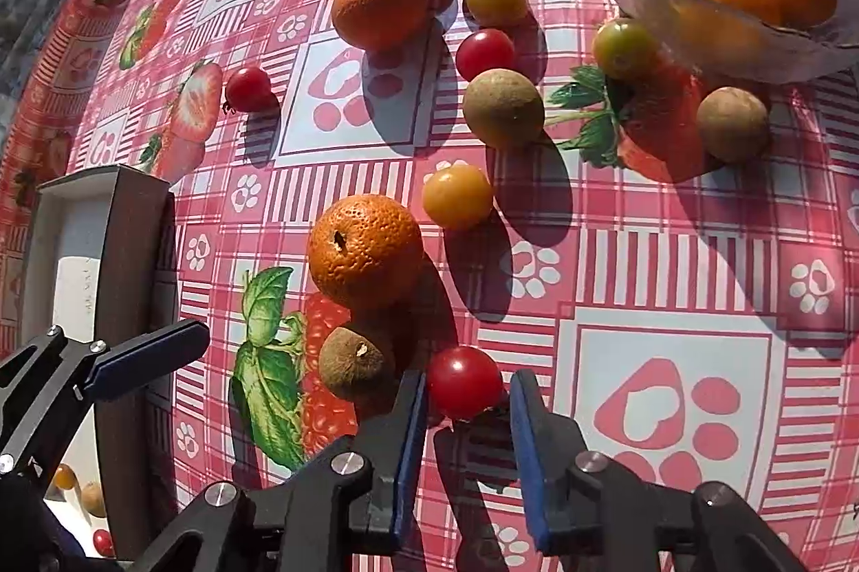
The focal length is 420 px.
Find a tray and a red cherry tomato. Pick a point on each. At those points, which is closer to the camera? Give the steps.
Tray: pixel (132, 247), depth ~ 16.7 cm
Red cherry tomato: pixel (463, 381), depth ~ 11.5 cm
Depths: 11.5 < 16.7
Closer: red cherry tomato
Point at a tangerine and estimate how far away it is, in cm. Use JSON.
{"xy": [364, 249], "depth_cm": 11.6}
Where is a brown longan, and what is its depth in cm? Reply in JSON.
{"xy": [353, 361], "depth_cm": 12.4}
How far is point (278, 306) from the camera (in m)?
0.156
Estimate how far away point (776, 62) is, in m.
0.088
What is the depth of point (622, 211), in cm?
12.6
